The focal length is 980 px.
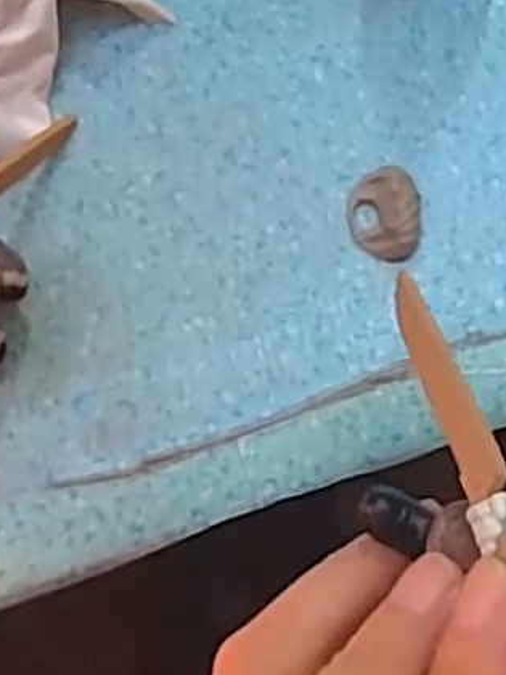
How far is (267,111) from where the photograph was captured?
0.872 feet

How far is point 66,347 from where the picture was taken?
0.872 feet

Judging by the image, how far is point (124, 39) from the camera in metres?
0.275

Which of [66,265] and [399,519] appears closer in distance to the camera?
[399,519]

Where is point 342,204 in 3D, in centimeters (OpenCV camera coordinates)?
(2.4, -3.5, 25.9)

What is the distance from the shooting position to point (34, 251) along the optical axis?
271mm

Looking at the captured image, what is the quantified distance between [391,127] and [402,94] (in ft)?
0.034

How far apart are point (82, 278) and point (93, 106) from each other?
0.158ft

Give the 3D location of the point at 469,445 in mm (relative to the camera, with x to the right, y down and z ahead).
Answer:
(37, 19, 171)

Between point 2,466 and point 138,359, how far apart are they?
0.042 metres

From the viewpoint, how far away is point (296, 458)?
0.827 feet

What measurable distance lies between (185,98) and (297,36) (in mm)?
36

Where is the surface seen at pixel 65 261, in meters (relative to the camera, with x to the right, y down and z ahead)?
(-0.049, -0.021, 0.269)

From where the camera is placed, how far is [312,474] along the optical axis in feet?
0.824

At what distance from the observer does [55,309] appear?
0.878 ft

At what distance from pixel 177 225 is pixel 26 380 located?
5.4 centimetres

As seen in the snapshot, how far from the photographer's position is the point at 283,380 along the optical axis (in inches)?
10.06

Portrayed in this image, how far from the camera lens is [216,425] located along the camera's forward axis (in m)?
0.256

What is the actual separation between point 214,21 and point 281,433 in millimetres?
115
